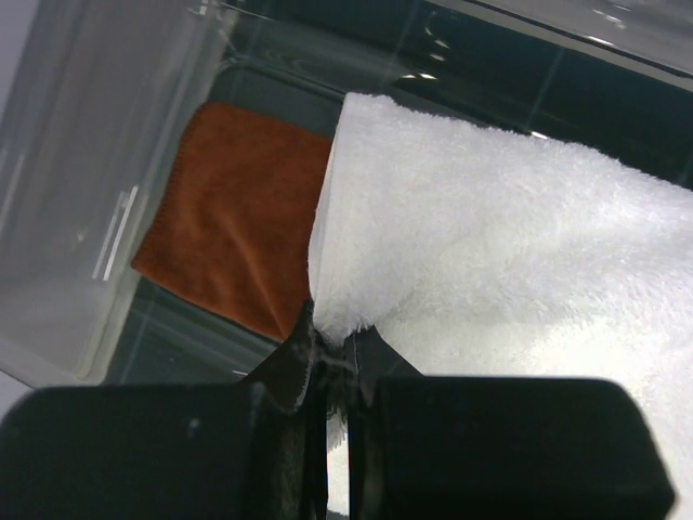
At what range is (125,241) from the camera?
1.055ft

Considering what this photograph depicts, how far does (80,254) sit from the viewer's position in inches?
12.32

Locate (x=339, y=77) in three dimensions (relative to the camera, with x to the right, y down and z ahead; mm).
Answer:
(-6, -133, 305)

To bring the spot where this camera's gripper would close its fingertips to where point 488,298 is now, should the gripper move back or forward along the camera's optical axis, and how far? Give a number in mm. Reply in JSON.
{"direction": "forward", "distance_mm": 24}

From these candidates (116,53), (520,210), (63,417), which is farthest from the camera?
(116,53)

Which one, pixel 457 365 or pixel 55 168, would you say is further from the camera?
pixel 55 168

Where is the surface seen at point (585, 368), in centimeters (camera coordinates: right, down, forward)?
(10.4, 4.6, 18.4)

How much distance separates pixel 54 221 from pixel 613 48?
0.389 meters

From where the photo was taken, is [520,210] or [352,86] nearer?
[520,210]

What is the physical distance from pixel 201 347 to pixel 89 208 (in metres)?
0.131

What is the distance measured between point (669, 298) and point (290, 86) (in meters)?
0.266

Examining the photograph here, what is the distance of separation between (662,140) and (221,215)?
0.301 meters

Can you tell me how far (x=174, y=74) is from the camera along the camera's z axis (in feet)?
1.042

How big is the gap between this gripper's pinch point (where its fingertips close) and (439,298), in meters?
0.045

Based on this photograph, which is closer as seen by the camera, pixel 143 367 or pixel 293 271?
pixel 293 271

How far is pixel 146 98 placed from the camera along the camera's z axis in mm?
312

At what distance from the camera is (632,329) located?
7.25 inches

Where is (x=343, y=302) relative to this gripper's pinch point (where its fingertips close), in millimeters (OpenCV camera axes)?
(2, -6, -22)

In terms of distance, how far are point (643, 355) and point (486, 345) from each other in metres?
0.075

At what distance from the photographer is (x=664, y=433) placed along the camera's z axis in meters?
0.194

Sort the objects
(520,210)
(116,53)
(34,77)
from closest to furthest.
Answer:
(520,210) < (34,77) < (116,53)

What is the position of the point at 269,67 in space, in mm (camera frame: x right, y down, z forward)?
(-58, -144, 313)

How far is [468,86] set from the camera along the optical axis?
28.9 centimetres

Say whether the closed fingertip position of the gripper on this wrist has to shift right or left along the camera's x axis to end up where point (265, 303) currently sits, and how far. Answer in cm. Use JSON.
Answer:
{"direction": "left", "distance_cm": 5.5}

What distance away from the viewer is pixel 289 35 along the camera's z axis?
31.0 cm

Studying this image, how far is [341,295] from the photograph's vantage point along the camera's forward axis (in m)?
0.129
